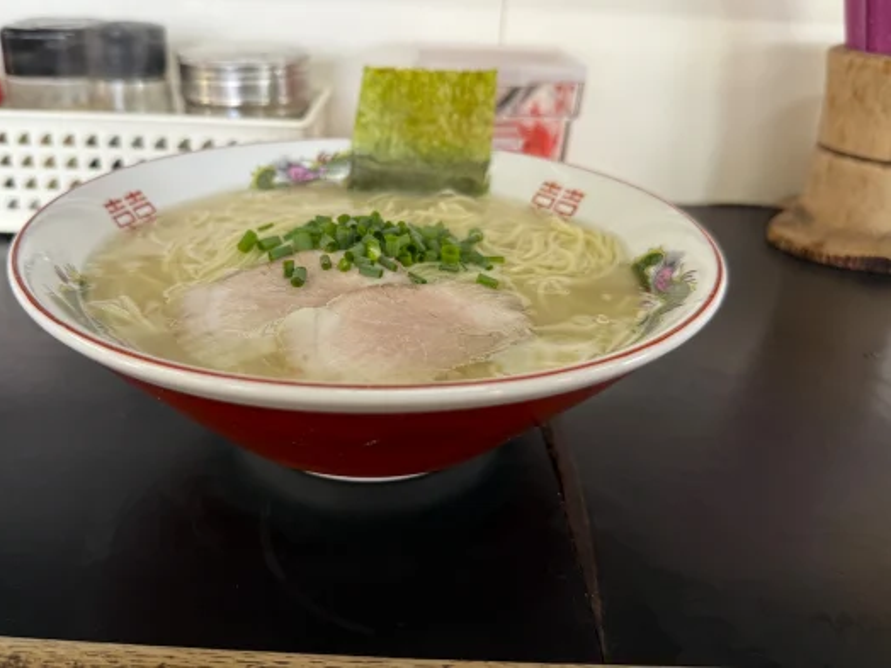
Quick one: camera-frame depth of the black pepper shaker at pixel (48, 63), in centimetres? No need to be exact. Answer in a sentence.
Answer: The black pepper shaker at pixel (48, 63) has a depth from the camera of 56 cm.
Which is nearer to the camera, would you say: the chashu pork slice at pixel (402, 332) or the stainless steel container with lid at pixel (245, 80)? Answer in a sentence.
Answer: Between the chashu pork slice at pixel (402, 332) and the stainless steel container with lid at pixel (245, 80), the one closer to the camera is the chashu pork slice.
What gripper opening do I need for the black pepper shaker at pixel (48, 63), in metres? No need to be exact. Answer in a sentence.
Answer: From the image, the width of the black pepper shaker at pixel (48, 63) is estimated at 0.04 m.
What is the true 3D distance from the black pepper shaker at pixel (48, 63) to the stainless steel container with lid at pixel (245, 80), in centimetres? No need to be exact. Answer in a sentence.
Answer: The distance of the black pepper shaker at pixel (48, 63) from the stainless steel container with lid at pixel (245, 80) is about 10 cm.
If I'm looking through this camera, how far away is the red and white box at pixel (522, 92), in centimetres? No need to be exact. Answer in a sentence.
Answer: In camera coordinates, the red and white box at pixel (522, 92) has a depth of 57 cm.
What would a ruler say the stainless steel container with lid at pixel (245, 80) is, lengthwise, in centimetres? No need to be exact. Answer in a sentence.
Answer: The actual length of the stainless steel container with lid at pixel (245, 80) is close to 6 cm.
